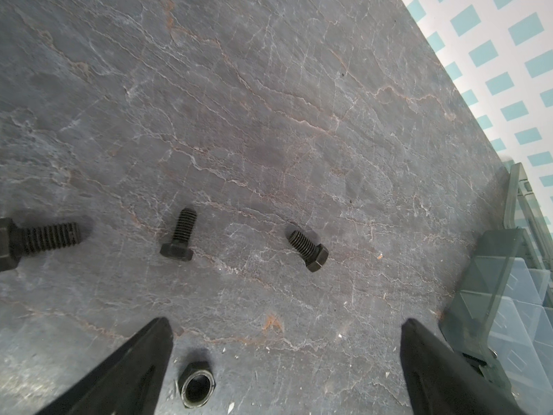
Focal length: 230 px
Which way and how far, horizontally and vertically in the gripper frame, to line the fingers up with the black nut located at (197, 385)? The sideways and vertical offset from the gripper's axis to the black nut located at (197, 385) is 2 in to the left and 3 in down.
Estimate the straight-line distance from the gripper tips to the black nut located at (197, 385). The fingertips are 4 in from the black nut located at (197, 385).
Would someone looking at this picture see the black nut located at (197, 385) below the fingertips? Yes.
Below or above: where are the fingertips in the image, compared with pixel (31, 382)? The fingertips appear above pixel (31, 382) in the image.
